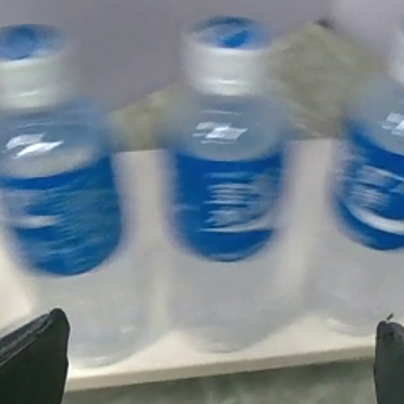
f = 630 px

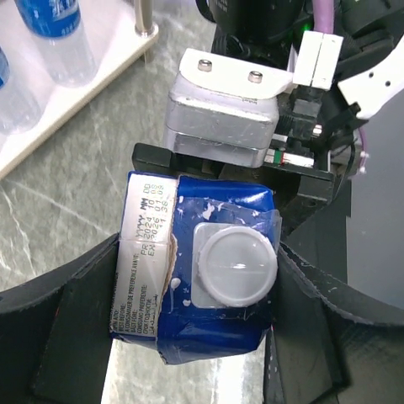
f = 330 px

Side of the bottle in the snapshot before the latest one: left.
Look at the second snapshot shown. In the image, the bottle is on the left.
